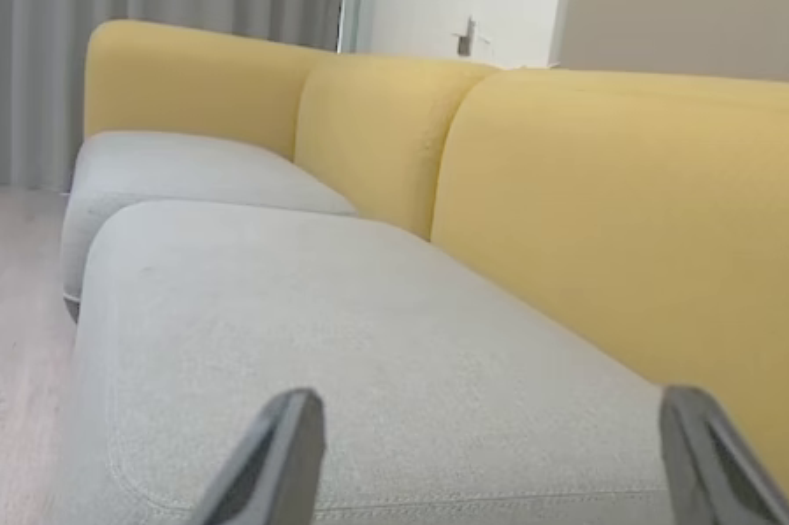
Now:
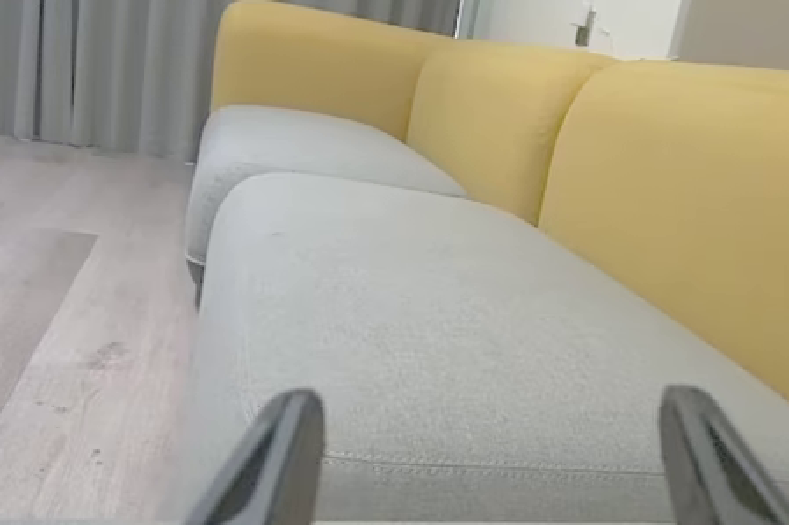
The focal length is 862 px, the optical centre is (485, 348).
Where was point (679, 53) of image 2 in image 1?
[559, 60]
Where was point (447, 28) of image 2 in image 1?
[328, 43]
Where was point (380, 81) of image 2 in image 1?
[262, 100]
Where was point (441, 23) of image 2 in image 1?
[323, 38]
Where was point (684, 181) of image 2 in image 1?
[569, 189]
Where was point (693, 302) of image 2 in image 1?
[586, 310]
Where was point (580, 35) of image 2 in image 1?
[462, 46]
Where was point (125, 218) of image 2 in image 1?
out of view
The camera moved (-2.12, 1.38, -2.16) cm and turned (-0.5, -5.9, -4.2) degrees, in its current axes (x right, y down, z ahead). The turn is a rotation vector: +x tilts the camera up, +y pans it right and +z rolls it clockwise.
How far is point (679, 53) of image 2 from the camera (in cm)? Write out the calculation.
Same point in image 1: (559, 60)
Lens distortion: small
Corrected for the turn = (559, 60) rotated by (0.5, 5.9, 4.2) degrees = (672, 57)
Parallax in x = 672 - 679 = -7 px, too small to triangulate
Estimated depth ≈ 186.2 cm
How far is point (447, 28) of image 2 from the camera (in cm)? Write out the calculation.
Same point in image 1: (328, 43)
Lens distortion: small
Corrected for the turn = (328, 43) rotated by (0.5, 5.9, 4.2) degrees = (441, 31)
Parallax in x = 441 - 447 = -6 px, too small to triangulate
Estimated depth ≈ 349.6 cm
